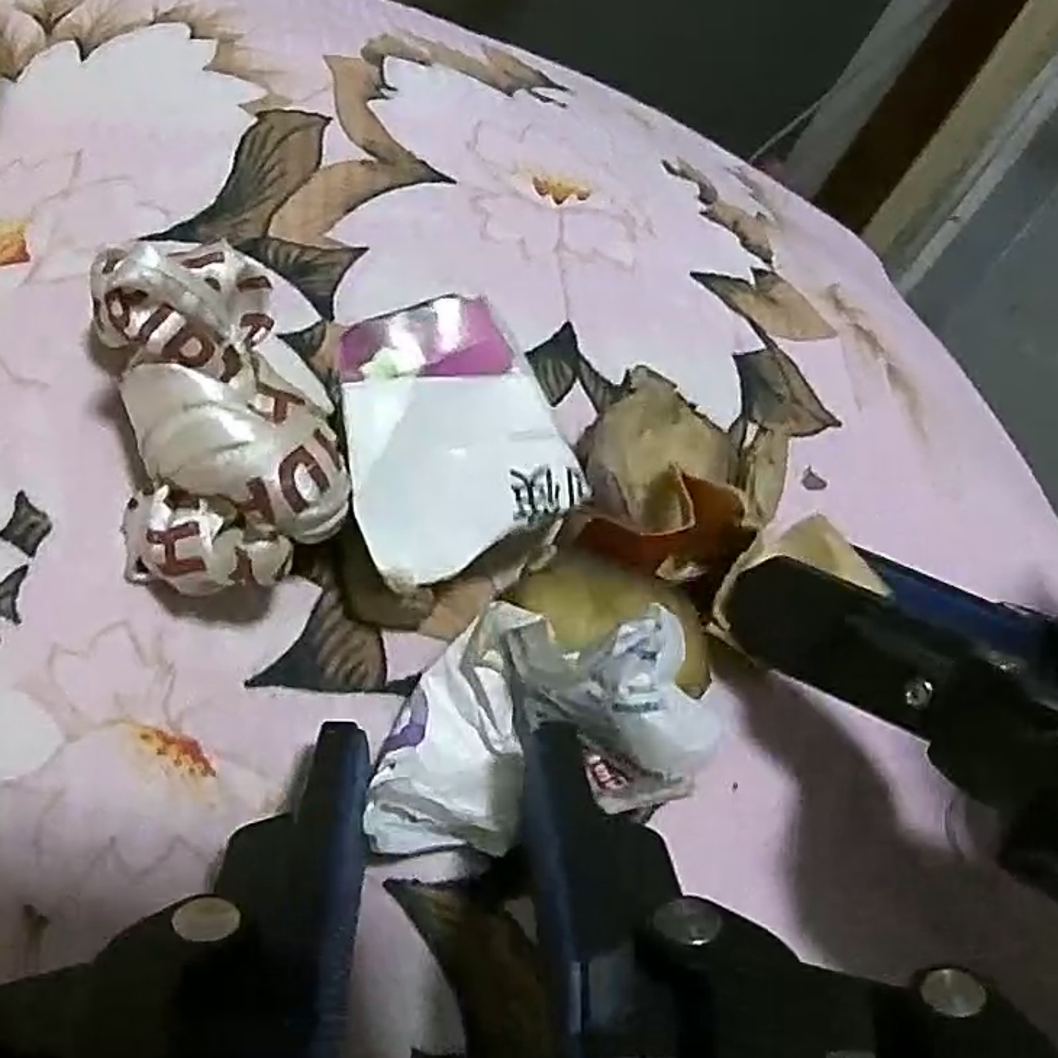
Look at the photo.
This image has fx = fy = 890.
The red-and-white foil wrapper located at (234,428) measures three centimetres across.
